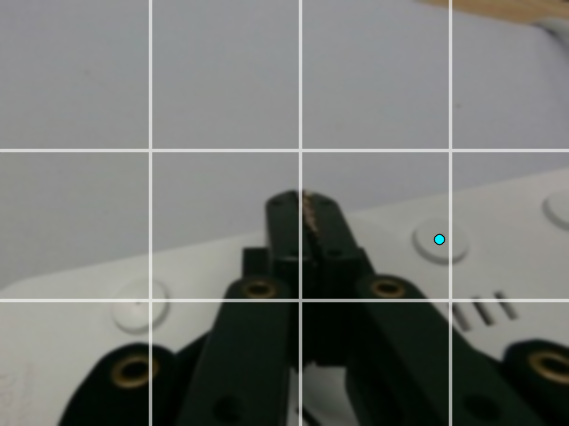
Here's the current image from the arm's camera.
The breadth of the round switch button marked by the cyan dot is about 1.5 centimeters.
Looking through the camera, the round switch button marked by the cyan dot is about 11.3 centimeters away.
